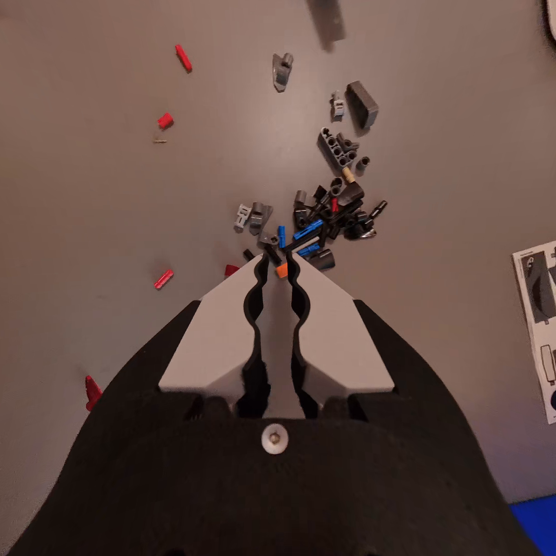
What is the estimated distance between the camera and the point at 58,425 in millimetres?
165

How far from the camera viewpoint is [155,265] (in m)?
0.17

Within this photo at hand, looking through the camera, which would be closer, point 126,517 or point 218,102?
point 126,517

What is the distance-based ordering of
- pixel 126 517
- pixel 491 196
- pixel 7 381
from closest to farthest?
pixel 126 517 → pixel 7 381 → pixel 491 196

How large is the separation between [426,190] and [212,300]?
0.609 ft

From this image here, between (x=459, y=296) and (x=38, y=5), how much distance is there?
1.192ft

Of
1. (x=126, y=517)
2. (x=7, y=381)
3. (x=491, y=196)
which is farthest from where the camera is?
(x=491, y=196)

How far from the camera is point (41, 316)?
6.35 inches

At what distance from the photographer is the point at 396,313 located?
184 millimetres

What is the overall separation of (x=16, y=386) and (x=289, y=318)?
0.640ft

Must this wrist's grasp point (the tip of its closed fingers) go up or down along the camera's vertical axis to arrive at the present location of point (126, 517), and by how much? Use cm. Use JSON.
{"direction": "down", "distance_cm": 5.5}

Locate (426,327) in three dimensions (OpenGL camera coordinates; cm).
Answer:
(11.8, -3.9, -18.7)

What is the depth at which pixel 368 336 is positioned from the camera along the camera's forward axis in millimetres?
79

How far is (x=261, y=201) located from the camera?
172 mm

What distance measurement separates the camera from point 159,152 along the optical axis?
165 mm

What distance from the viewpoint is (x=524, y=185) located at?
0.19 m

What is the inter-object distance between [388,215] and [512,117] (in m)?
0.13

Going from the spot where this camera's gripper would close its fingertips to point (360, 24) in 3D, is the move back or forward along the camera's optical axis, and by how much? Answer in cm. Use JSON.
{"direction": "forward", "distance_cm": 2.1}

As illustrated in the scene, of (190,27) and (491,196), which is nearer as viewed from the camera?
(190,27)

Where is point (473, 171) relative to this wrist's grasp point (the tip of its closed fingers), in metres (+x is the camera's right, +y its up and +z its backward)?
(0.155, 0.070, -0.033)

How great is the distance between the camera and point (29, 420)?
16.3 cm

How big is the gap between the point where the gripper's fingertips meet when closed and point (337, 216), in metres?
0.06

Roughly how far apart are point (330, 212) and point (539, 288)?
0.19 metres

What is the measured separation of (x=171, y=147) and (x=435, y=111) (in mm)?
202

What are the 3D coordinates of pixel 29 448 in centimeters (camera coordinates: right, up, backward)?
(-17.4, -11.9, -16.3)

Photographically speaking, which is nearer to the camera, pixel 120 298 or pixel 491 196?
pixel 120 298

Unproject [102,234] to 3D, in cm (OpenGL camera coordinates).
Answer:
(-12.3, 3.1, -16.3)
